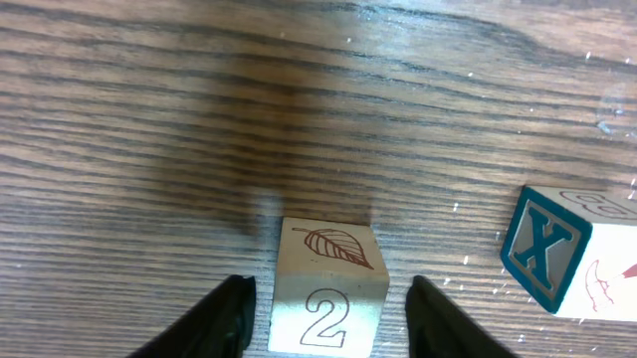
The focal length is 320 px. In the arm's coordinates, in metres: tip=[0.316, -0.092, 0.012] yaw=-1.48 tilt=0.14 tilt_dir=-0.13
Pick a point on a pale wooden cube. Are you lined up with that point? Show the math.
Pale wooden cube: at (332, 276)
Going straight down, the gripper lands at: (316, 294)
Gap right in the image ≈ 0.004 m
Gap up in the image ≈ 0.012 m
Image right, in the arm's axes = (cos(yaw), sin(yaw)) = (cos(-1.48), sin(-1.48)) = (0.091, -0.996)
Image up, in the arm's axes = (-sin(yaw), cos(yaw)) = (0.996, 0.091)
Move = gap right × image right + gap up × image up = 0.004 × (0.091, -0.996) + 0.012 × (0.996, 0.091) = (0.012, -0.003) m
Goal = tip + move = (0.316, -0.092) + (0.012, -0.003) = (0.328, -0.095) m
Length of the move = √(0.012² + (-0.003)²) = 0.012 m
Lined up (within 0.02 m)? 0.012 < 0.02, so yes
